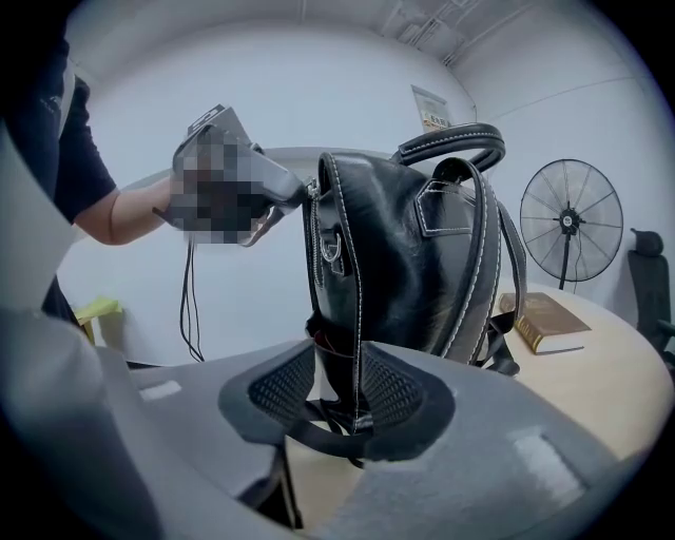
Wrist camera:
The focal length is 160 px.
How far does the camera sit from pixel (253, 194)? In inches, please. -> 4.8 inches
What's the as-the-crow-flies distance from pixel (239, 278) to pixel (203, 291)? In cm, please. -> 27.0 centimetres
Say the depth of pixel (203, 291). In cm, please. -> 81.9 centimetres
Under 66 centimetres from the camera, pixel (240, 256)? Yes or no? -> no
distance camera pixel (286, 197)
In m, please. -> 0.119 metres
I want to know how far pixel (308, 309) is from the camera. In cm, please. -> 103.1 centimetres
